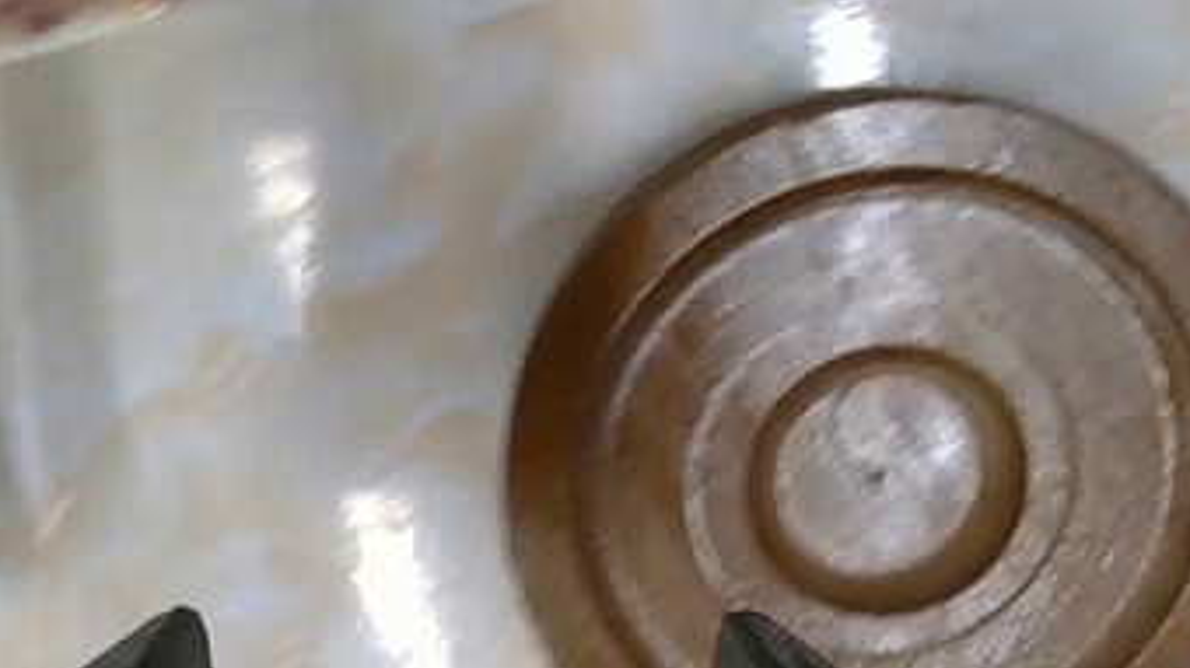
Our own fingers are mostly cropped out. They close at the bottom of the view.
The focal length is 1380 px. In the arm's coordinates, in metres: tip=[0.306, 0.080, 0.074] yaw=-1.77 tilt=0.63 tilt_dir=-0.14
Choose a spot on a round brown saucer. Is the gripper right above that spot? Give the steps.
Round brown saucer: at (904, 375)
Spot straight below the gripper: (486, 493)
Gap right in the image ≈ 0.061 m
Gap up in the image ≈ 0.020 m
Image right, in the arm's axes = (cos(yaw), sin(yaw)) = (cos(-1.77), sin(-1.77)) = (-0.198, -0.980)
Image up, in the arm's axes = (-sin(yaw), cos(yaw)) = (0.980, -0.198)
Move = gap right * image right + gap up * image up = 0.061 * (-0.198, -0.980) + 0.020 * (0.980, -0.198) = (0.008, -0.064) m
New position = tip + move = (0.306, 0.080) + (0.008, -0.064) = (0.314, 0.016) m
Length of the move = sqrt(0.008^2 + (-0.064)^2) = 0.064 m
Lined up (within 0.02 m)? 0.064 >= 0.02, so no
